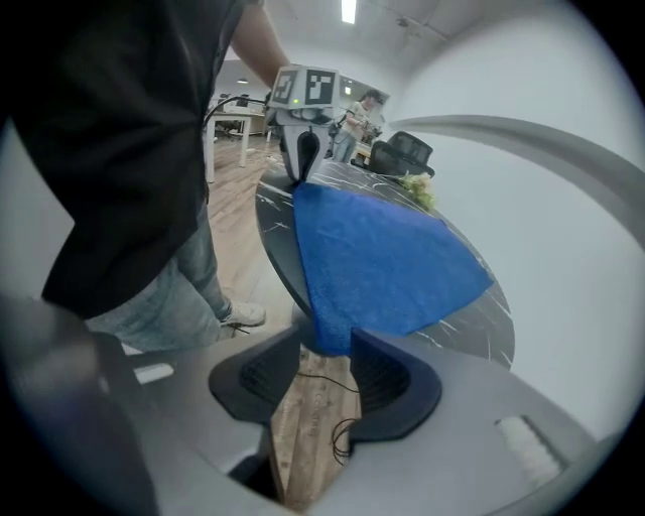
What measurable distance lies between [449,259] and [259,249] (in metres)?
1.073

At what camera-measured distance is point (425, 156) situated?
0.886 m

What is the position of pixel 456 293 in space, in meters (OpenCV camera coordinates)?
(0.231, 0.072, 0.217)

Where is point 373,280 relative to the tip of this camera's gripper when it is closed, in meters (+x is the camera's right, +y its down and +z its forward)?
(0.062, -0.022, 0.063)

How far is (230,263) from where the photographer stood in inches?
34.83

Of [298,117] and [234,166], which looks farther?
[234,166]

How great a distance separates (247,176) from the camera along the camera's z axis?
67.92 inches

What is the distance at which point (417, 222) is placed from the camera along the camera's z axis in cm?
37.9

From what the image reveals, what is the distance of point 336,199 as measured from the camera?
286 millimetres

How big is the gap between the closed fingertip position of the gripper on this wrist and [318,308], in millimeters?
20

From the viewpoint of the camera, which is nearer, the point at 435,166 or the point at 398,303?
the point at 398,303

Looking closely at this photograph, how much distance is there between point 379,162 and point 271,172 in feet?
3.452

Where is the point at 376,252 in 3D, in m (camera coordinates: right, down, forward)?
(0.072, -0.002, 0.210)

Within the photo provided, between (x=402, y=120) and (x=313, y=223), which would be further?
(x=402, y=120)

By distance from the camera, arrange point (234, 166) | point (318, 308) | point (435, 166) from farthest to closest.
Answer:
point (234, 166) → point (435, 166) → point (318, 308)

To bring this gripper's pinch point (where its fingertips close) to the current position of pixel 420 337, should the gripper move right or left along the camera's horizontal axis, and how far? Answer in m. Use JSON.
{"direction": "right", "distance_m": 0.109}

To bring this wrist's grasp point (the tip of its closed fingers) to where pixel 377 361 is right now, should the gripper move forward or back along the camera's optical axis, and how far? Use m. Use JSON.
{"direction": "back", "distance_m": 0.040}

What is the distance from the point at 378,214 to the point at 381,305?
0.218 m

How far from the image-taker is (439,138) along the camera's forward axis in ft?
4.029

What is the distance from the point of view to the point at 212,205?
3.847 feet

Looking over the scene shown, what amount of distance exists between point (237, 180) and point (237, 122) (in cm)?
294.5

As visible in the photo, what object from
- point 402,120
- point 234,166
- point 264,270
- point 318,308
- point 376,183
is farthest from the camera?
point 402,120

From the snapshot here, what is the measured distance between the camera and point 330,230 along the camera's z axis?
0.208m

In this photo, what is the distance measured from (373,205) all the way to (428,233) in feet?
0.572

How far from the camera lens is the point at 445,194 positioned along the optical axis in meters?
1.059

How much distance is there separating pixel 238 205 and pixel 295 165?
4.382 ft

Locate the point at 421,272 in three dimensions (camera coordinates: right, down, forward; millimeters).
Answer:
(152, 30, 218)
